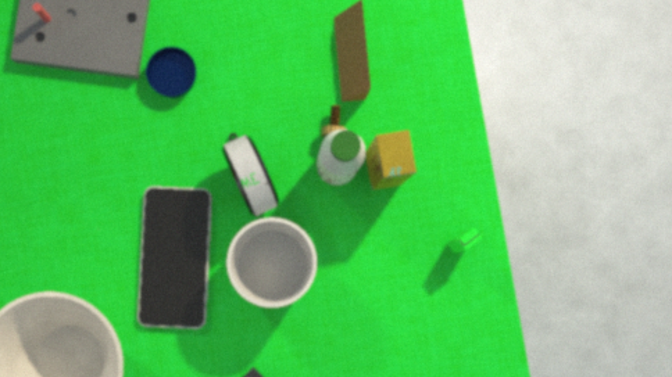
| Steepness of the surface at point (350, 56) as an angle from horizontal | 60° |
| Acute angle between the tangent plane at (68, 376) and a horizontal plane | 0° |
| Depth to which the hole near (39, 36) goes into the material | 0.9 cm |
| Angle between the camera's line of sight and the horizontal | 81° |
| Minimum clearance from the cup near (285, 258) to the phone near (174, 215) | 3.0 cm |
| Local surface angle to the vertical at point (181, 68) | 90° |
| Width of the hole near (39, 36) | 1.2 cm |
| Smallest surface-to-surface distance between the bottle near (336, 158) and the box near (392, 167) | 1.1 cm |
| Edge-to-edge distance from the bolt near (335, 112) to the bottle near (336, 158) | 0.7 cm |
